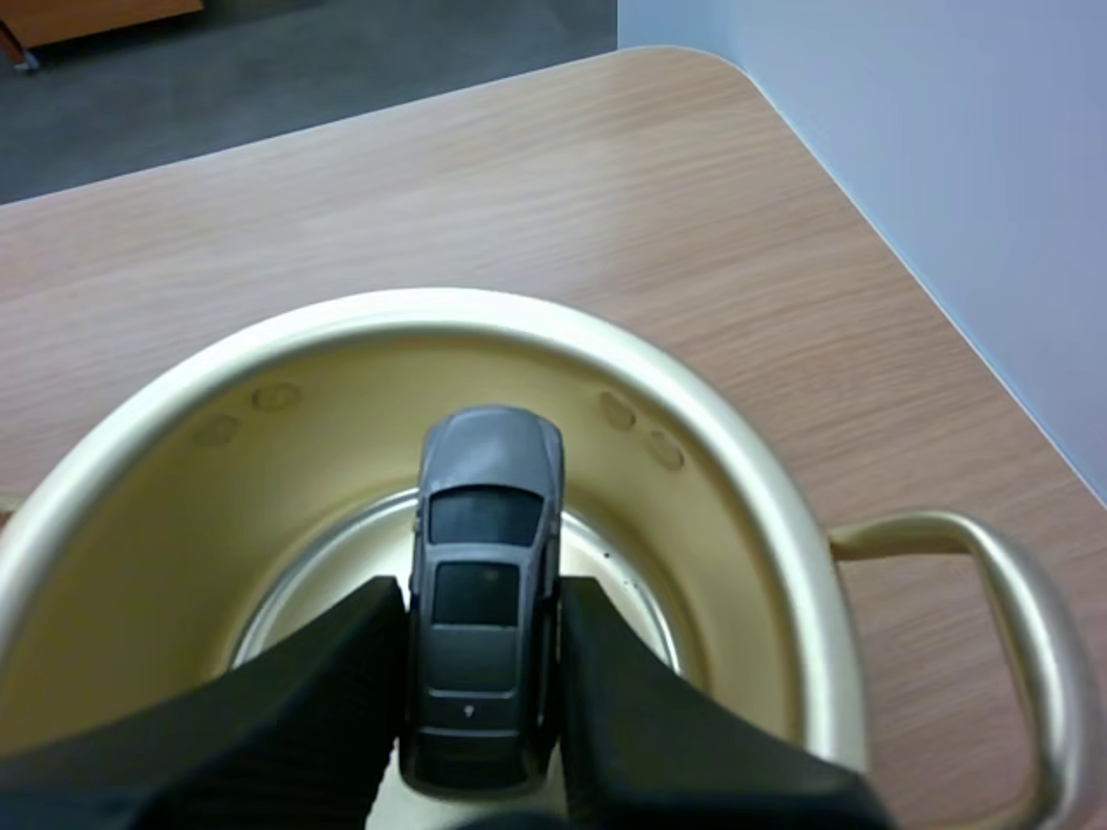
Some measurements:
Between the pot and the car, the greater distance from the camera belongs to the pot.
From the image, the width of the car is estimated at 2.3 cm.
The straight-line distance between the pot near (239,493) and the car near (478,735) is 10.0 cm.
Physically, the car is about 6.2 cm in length.
